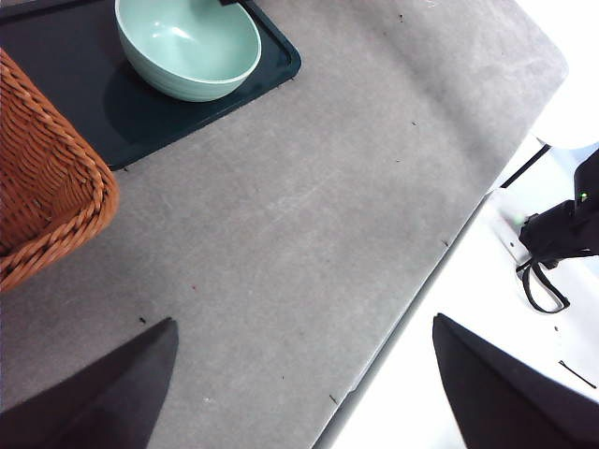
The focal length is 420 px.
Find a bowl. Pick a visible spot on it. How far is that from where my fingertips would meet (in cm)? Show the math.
Where the fingertips would meet: at (309, 327), depth ≈ 12.3 cm
Bowl: at (194, 49), depth ≈ 41.8 cm
Ahead = object depth - fingertip depth = 41.8 - 12.3 = 29.5 cm
Right of the fingertips ≈ -11.1 cm
Down from the fingertips ≈ -20.2 cm
Straight-line distance = √(ahead² + right² + down²) = √(29.5² + (-11.1)² + (-20.2)²) = 37.4 cm
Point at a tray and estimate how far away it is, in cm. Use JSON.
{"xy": [65, 44], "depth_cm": 36.3}
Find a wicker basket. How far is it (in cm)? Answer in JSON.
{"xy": [59, 191], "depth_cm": 28.1}
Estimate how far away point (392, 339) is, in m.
0.39
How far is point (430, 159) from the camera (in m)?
0.52
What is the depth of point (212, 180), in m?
0.37
